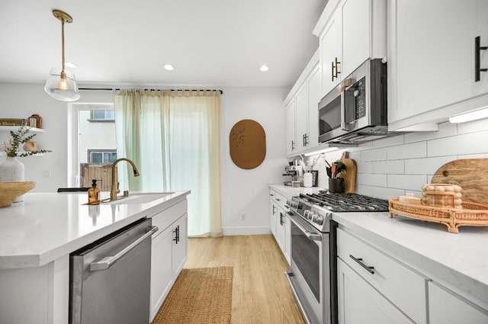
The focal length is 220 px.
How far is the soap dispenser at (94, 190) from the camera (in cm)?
144.5
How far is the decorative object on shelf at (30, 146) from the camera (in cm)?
324.3
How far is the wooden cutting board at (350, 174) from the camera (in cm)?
205.1
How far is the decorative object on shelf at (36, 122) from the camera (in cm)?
360.0
